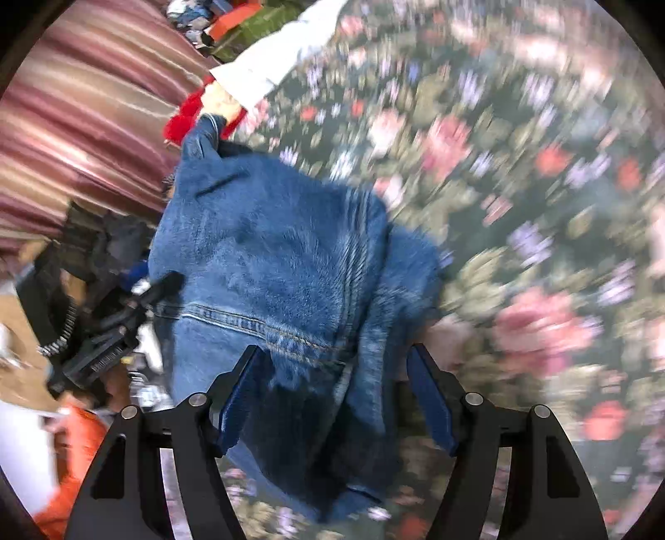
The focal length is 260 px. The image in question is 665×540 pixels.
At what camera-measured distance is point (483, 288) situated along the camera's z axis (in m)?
0.148

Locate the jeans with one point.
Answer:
(270, 266)

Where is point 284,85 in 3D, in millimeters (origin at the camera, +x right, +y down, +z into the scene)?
(-68, -259, 262)

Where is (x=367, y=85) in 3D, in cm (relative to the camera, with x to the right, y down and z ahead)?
(3.5, -21.5, 22.0)

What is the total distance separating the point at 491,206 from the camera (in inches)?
5.83

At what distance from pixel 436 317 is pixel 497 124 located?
153 millimetres

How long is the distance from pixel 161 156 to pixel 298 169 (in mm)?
1501

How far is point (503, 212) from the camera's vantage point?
0.464 ft

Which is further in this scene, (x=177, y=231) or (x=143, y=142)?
(x=143, y=142)

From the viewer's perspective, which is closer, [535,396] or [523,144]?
[535,396]

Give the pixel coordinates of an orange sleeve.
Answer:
(75, 449)

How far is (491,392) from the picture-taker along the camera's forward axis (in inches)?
4.62

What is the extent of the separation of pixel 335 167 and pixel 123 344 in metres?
0.254

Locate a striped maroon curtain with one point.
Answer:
(83, 104)

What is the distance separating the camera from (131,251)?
0.884 metres

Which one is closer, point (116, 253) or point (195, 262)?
point (195, 262)

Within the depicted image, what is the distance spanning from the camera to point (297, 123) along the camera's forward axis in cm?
26.3

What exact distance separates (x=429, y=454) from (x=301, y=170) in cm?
28.4

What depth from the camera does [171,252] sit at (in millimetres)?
169

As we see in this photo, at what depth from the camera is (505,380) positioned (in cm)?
11.6
